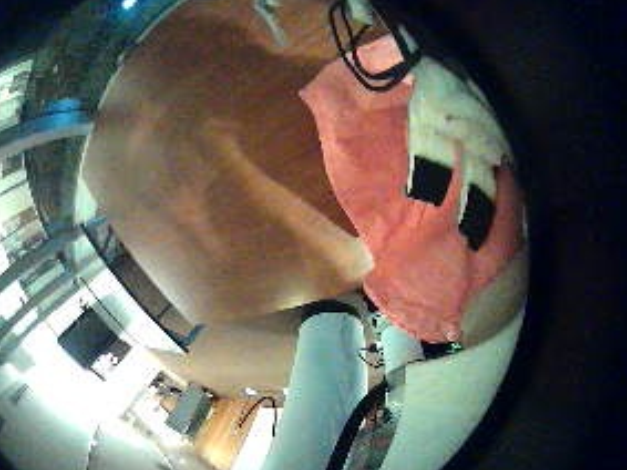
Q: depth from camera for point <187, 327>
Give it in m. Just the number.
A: 1.639
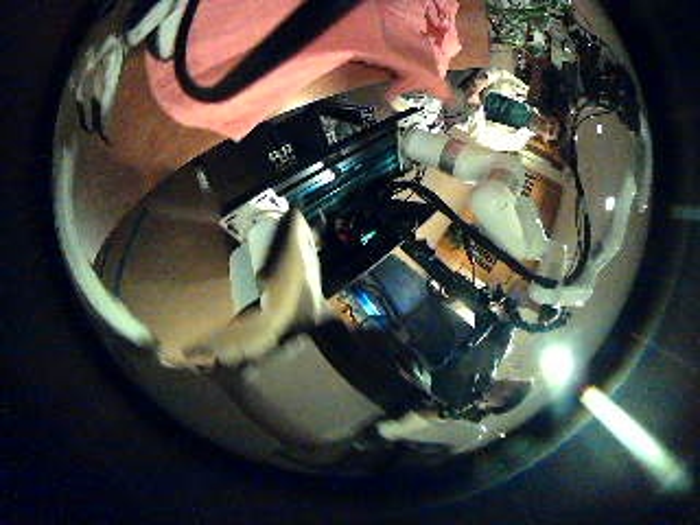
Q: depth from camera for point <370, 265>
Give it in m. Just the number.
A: 0.320
